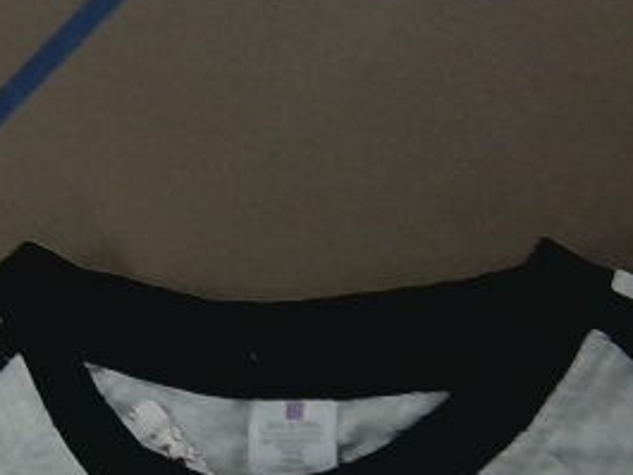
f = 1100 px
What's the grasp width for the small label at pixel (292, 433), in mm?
25

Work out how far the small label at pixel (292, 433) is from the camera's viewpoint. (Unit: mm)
312

